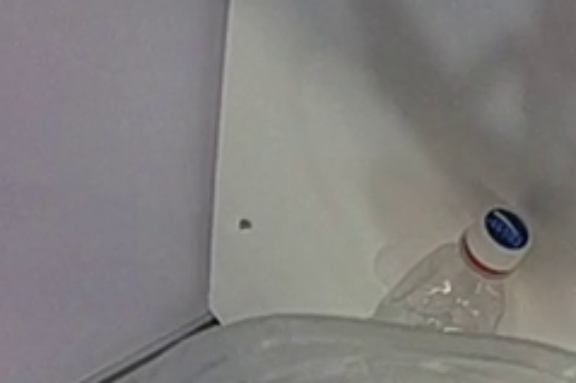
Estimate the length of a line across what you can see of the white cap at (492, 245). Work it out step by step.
Actual size ≈ 3.4 cm
Edge pixels: (474, 264), (522, 217)
Size in the image = √((522 − 474)² + (264 − 217)²) = 67 px
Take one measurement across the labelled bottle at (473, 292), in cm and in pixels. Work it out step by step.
Actual size ≈ 5.6 cm
Edge pixels: (431, 250), (501, 320)
Size in the image = √((501 − 431)² + (320 − 250)²) = 99 px
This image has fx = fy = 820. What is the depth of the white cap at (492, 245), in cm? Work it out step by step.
Distance from the camera = focal length × actual size ÷ size in the image = 820 × 3.4 ÷ 67 = 41.6 cm
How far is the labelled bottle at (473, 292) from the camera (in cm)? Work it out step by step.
Distance from the camera = focal length × actual size ÷ size in the image = 820 × 5.6 ÷ 99 = 46.4 cm
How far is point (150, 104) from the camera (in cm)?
60.4
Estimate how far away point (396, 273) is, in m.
0.55
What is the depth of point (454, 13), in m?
0.39
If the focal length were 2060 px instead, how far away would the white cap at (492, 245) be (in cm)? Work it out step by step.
Distance from the camera = focal length × actual size ÷ size in the image = 2060 × 3.4 ÷ 67 = 104.5 cm
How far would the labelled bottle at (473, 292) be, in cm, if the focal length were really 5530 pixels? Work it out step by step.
Distance from the camera = focal length × actual size ÷ size in the image = 5530 × 5.6 ÷ 99 = 312.8 cm
